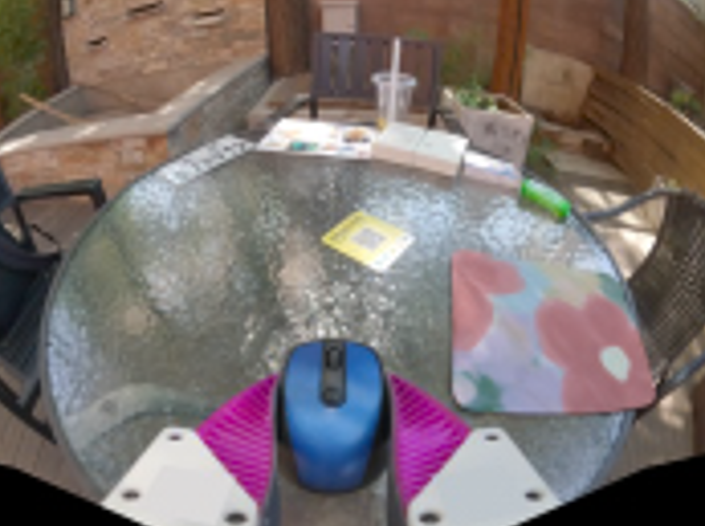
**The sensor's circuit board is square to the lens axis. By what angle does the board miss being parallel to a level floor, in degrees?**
47

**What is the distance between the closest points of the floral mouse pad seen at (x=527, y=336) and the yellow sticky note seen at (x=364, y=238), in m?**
0.054

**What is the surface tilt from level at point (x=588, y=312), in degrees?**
0

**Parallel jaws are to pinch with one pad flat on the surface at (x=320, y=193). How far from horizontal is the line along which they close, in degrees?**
90

